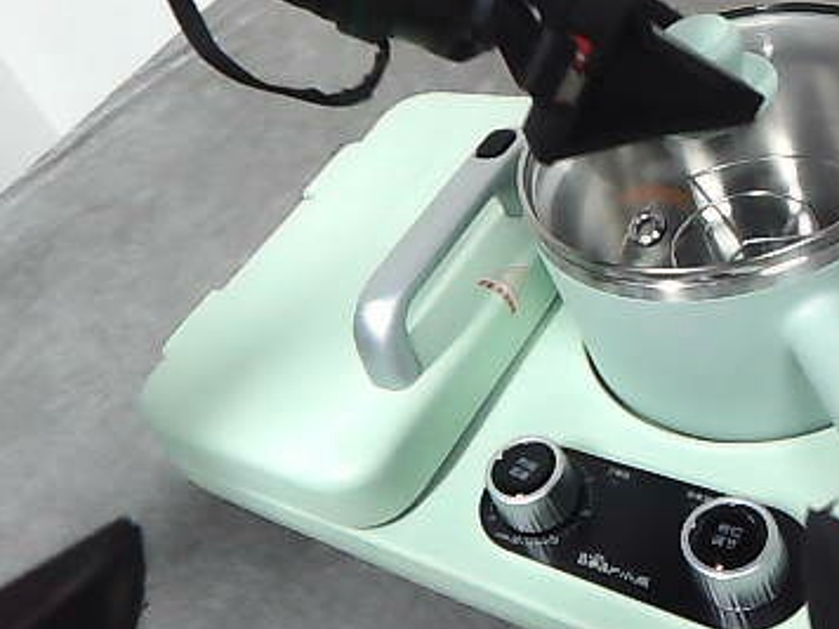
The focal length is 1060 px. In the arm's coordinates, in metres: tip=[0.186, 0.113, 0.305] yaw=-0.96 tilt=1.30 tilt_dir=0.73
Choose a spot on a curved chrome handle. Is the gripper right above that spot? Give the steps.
Curved chrome handle: at (382, 335)
Where the gripper would land: below the picture
Gap right in the picture ≈ -0.104 m
Gap up in the picture ≈ 0.252 m
Picture right, in the arm's axes = (cos(yaw), sin(yaw)) = (cos(-0.96), sin(-0.96)) = (0.574, -0.819)
Picture up, in the arm's axes = (-sin(yaw), cos(yaw)) = (0.819, 0.574)
Move = gap right * picture right + gap up * picture up = -0.104 * (0.574, -0.819) + 0.252 * (0.819, 0.574) = (0.147, 0.230) m
Goal = tip + move = (0.186, 0.113) + (0.147, 0.230) = (0.333, 0.343) m
Length of the move = sqrt(0.147^2 + 0.230^2) = 0.273 m
Lined up (within 0.02 m)? 0.273 >= 0.02, so no
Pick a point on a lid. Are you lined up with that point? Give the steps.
Lid: at (665, 222)
Where the gripper would land: below the picture
Gap right in the picture ≈ 0.018 m
Gap up in the picture ≈ 0.268 m
Picture right, in the arm's axes = (cos(yaw), sin(yaw)) = (cos(-0.96), sin(-0.96)) = (0.574, -0.819)
Picture up, in the arm's axes = (-sin(yaw), cos(yaw)) = (0.819, 0.574)
Move = gap right * picture right + gap up * picture up = 0.018 * (0.574, -0.819) + 0.268 * (0.819, 0.574) = (0.230, 0.139) m
Goal = tip + move = (0.186, 0.113) + (0.230, 0.139) = (0.416, 0.252) m
Length of the move = sqrt(0.230^2 + 0.139^2) = 0.269 m
Lined up (within 0.02 m)? 0.269 >= 0.02, so no
